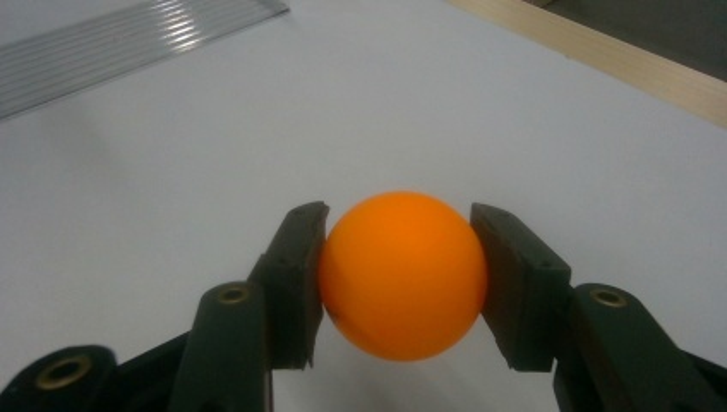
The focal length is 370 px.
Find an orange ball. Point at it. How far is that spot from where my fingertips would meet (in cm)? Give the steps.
Where the fingertips would meet: at (392, 227), depth ≈ 11.2 cm
Orange ball: at (402, 270), depth ≈ 7.1 cm
Ahead = object depth - fingertip depth = 7.1 - 11.2 = -4.1 cm
Right of the fingertips ≈ -0.1 cm
Down from the fingertips ≈ 0.6 cm
Straight-line distance = √(ahead² + right² + down²) = √((-4.1)² + (-0.1)² + 0.6²) = 4.1 cm
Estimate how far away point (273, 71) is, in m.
0.26
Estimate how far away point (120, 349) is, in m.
0.14
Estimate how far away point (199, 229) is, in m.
0.18
